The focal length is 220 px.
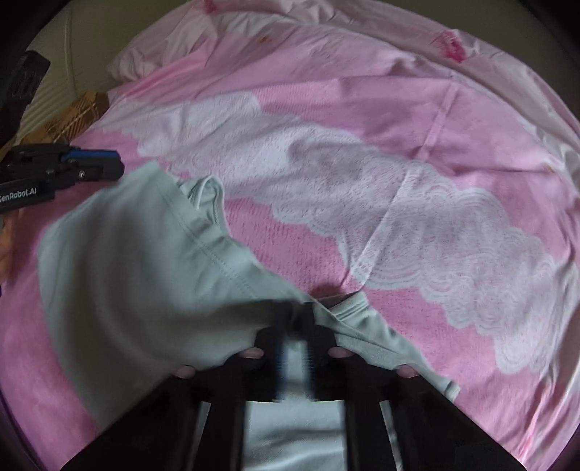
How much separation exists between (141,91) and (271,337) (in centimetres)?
59.3

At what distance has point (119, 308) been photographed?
113mm

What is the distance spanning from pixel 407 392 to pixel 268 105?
0.973ft

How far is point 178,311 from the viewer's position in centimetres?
11.7

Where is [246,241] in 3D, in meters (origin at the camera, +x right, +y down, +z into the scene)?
(-0.035, -0.006, 0.163)

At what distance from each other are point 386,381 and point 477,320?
4.70 inches

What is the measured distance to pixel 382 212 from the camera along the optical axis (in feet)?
0.570

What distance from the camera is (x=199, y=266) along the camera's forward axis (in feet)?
0.437

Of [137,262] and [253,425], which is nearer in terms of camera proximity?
[253,425]

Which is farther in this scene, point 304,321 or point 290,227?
point 290,227

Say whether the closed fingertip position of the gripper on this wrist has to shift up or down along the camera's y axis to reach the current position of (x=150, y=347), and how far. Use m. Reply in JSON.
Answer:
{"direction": "down", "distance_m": 0.022}

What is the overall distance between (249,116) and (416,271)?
24.2 centimetres

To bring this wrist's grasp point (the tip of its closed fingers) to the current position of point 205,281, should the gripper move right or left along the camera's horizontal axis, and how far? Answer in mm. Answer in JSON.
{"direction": "left", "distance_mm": 54}

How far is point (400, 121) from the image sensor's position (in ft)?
0.684

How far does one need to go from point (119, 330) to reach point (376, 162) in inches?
9.35

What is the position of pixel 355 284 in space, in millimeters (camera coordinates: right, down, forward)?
(41, 23, 143)

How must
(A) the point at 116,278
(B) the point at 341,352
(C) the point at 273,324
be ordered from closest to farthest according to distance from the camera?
(B) the point at 341,352, (C) the point at 273,324, (A) the point at 116,278

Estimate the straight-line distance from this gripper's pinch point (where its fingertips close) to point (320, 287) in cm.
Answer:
2.5

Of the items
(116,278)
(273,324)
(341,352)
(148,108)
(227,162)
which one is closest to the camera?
(341,352)

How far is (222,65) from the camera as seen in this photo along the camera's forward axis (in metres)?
0.340

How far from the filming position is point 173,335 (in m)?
0.109

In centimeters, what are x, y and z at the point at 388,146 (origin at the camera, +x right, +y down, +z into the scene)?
(9.8, -10.6, 19.8)

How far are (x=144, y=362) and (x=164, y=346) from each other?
18mm

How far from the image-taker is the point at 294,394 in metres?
0.099

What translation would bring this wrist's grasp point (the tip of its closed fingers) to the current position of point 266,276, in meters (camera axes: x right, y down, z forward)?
(-0.017, -0.020, 0.002)

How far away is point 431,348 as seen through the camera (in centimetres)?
11.6
